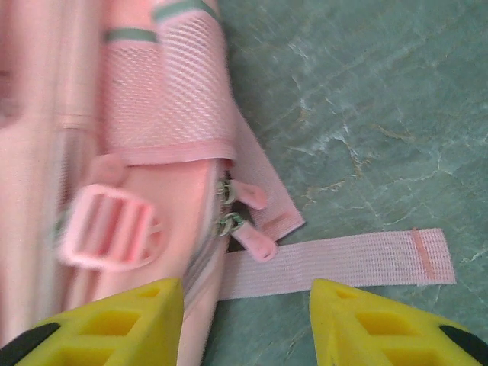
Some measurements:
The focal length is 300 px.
Horizontally, the pink buckle near x=110, y=229 is offset from the gripper to the left.
For the fingertips to be even with the pink buckle near x=110, y=229, the arm must advance 3.6 centimeters.
Compared with the jaws, the loose webbing strap near x=343, y=262 is off to the right.
